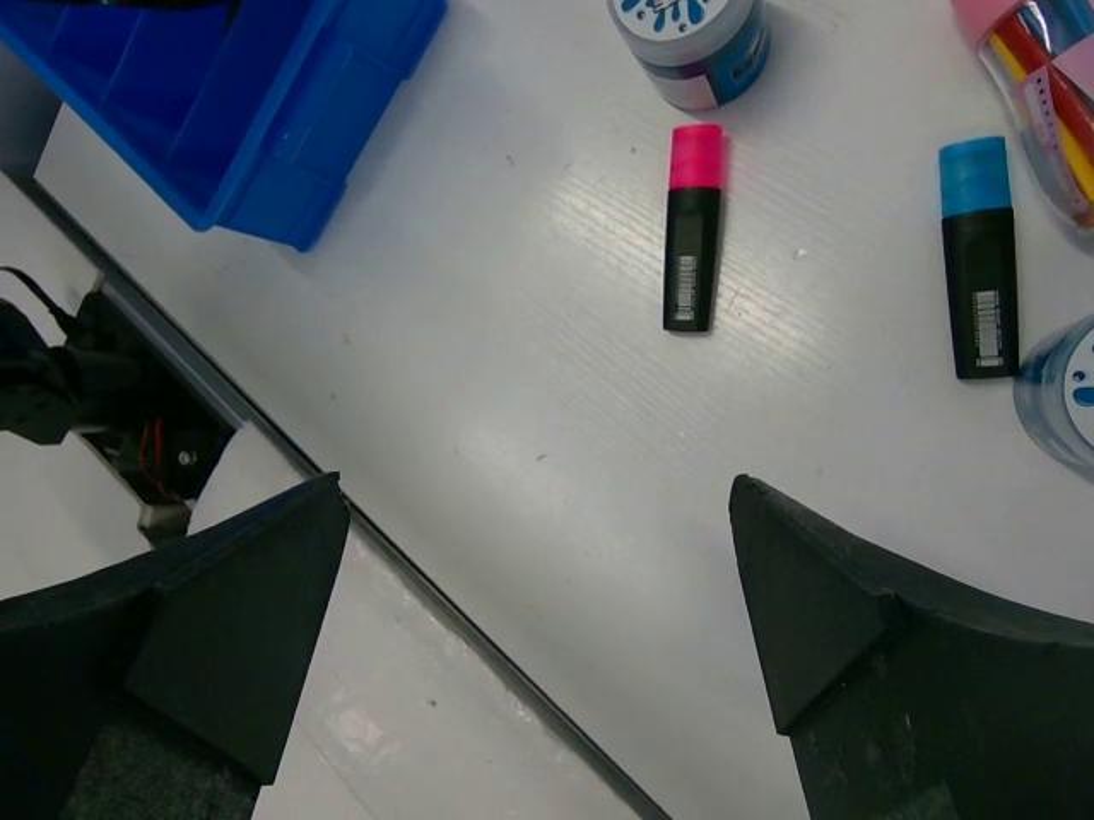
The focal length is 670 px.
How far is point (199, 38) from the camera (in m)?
0.48
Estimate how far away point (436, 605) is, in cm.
41.7
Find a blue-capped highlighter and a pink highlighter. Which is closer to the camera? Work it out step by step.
Blue-capped highlighter: pixel (978, 214), depth: about 28.8 cm
Pink highlighter: pixel (696, 175), depth: about 34.0 cm
Compare the depths: 28.8 < 34.0
Answer: blue-capped highlighter
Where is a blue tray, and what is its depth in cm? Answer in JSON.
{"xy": [279, 120], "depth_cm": 37.6}
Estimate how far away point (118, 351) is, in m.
0.52
